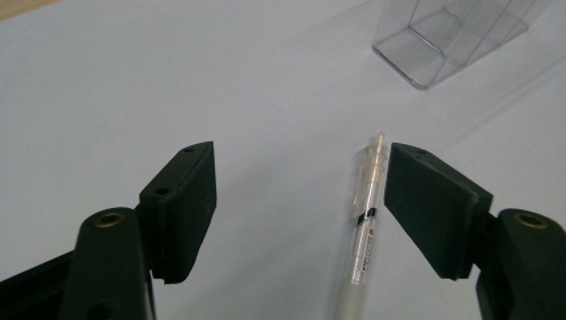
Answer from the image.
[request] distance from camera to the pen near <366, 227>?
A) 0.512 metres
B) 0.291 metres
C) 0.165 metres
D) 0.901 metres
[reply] C
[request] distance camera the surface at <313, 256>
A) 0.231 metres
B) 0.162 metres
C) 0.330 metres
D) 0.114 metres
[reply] B
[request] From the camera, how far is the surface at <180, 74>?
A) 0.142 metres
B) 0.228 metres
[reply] B
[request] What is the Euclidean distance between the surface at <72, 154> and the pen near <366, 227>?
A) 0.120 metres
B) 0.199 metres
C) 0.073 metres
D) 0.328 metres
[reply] B
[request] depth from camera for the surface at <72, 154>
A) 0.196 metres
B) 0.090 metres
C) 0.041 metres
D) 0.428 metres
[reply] A
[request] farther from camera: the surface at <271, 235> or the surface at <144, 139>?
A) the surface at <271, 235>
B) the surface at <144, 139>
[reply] B
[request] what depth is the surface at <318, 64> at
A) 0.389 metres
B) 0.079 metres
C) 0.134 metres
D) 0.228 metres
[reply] D
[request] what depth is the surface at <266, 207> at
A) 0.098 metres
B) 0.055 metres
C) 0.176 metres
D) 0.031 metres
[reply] C
